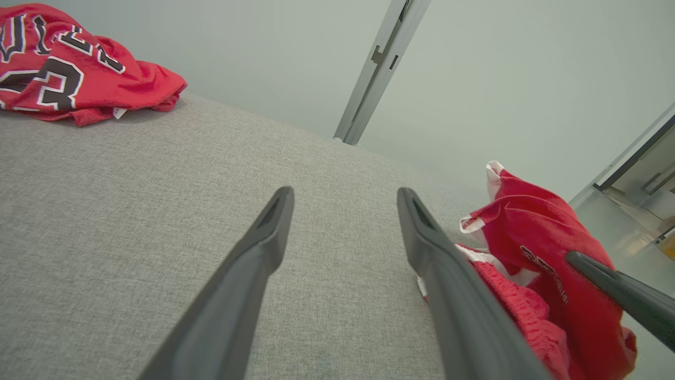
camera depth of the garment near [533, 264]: 21.0 centimetres.
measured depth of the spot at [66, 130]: 21.9 centimetres.
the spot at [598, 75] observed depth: 72.4 centimetres.
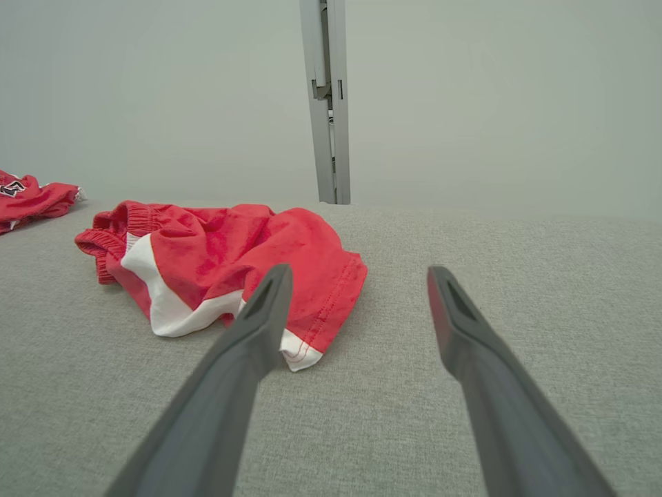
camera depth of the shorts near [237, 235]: 28.7 centimetres.
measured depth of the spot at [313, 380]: 22.6 centimetres.
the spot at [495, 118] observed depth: 64.2 centimetres.
